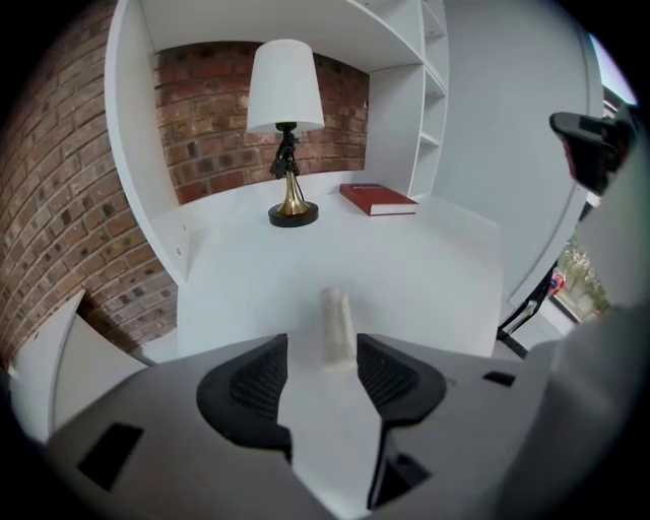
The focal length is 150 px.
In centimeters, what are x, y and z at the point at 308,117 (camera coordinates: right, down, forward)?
(-2.8, -24.8, 20.9)

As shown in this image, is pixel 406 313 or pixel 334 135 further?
pixel 334 135

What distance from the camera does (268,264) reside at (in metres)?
0.251

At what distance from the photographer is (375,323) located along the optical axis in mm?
170

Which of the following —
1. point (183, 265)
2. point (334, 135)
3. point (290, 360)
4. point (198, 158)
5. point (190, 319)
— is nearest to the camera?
point (290, 360)

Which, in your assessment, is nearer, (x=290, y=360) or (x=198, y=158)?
(x=290, y=360)

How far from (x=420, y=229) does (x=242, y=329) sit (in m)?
0.436

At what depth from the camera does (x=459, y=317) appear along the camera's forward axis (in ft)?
0.545

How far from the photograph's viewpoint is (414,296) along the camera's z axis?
0.199 meters

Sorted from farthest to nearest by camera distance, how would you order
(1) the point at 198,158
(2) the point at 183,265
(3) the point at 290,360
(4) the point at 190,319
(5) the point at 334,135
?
1. (5) the point at 334,135
2. (1) the point at 198,158
3. (2) the point at 183,265
4. (4) the point at 190,319
5. (3) the point at 290,360

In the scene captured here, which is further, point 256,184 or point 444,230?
point 256,184

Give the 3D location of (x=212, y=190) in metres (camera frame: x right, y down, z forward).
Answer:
(-0.352, -0.218, 0.396)

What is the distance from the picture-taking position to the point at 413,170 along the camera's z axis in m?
0.461

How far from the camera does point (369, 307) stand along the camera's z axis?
0.188 m

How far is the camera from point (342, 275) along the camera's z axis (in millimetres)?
231

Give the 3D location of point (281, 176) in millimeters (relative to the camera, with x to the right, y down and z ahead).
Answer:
(-83, -164, 273)

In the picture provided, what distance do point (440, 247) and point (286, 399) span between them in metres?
0.384

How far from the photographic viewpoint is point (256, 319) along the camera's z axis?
0.172 metres

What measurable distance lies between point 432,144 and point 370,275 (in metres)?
0.758

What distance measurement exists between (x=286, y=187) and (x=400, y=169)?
439 millimetres

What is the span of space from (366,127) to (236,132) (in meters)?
0.585

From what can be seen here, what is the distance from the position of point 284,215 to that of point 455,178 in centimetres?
83.9

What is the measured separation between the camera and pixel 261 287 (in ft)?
0.695
